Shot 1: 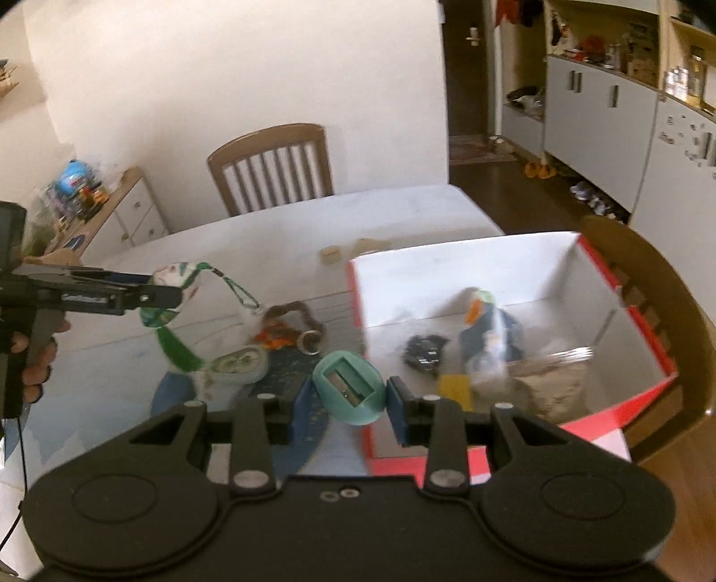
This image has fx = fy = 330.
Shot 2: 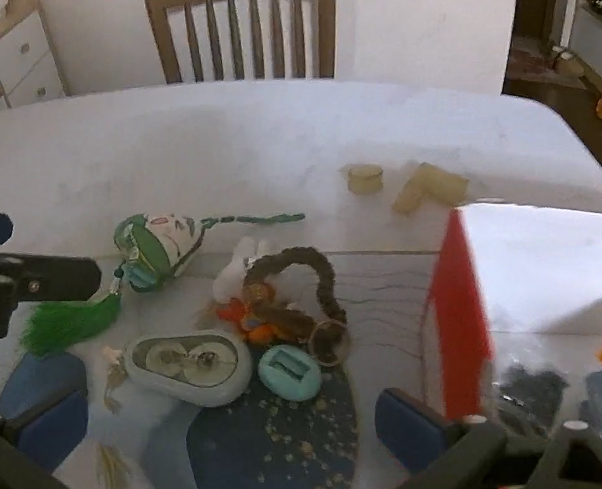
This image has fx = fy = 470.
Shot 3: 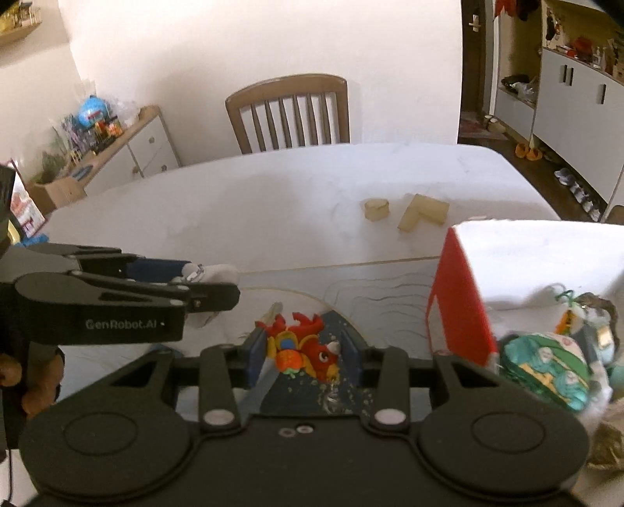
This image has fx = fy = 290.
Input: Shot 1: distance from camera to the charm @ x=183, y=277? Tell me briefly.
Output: Around 10.2 in.
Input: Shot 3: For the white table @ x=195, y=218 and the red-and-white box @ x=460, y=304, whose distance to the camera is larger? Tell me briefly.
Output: the white table
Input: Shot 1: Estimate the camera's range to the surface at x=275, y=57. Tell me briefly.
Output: About 36.1 in from the camera.
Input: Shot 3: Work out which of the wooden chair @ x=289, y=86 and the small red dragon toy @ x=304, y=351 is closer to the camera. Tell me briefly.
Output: Going with the small red dragon toy.
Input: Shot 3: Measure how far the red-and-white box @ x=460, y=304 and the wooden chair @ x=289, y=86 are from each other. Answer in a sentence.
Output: The distance is about 39.9 in.
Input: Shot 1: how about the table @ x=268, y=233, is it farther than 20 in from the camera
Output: yes
